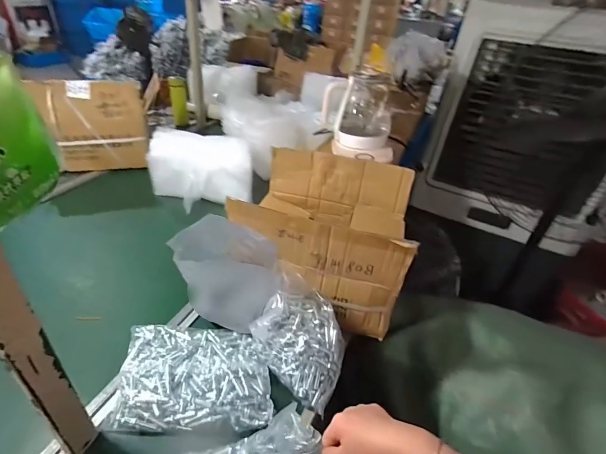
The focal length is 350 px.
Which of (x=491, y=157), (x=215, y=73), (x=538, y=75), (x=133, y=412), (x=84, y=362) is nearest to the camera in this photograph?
(x=133, y=412)

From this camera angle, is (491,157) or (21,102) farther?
(491,157)

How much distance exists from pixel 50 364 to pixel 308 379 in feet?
1.187

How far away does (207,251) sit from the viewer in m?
0.596

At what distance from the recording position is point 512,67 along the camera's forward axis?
4.428 ft

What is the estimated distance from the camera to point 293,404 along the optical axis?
18.92 inches

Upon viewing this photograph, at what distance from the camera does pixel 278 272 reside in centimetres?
59.9

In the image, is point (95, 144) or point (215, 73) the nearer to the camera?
point (95, 144)

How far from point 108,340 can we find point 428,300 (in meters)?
0.874

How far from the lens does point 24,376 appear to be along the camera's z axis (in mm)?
352

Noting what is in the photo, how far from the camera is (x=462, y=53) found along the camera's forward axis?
1354 millimetres

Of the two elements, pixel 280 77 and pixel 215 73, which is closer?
pixel 215 73

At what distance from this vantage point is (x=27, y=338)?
341mm

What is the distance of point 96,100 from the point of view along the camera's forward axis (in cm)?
106.3

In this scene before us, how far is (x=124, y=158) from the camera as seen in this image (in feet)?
3.794

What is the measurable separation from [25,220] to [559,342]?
1.290 m

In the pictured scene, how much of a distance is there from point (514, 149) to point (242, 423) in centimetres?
142.6

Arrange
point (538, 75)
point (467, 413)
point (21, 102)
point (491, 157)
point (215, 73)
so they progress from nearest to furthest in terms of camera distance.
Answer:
point (21, 102), point (467, 413), point (538, 75), point (491, 157), point (215, 73)

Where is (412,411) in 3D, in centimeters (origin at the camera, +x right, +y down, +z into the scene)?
(26.8, 45.5, 85.6)

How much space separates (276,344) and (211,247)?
203mm

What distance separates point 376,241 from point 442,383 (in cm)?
48.8

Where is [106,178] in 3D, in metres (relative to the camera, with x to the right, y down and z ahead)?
(-0.657, -0.161, 1.134)

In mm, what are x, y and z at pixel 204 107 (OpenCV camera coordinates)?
(-458, -547, 1612)
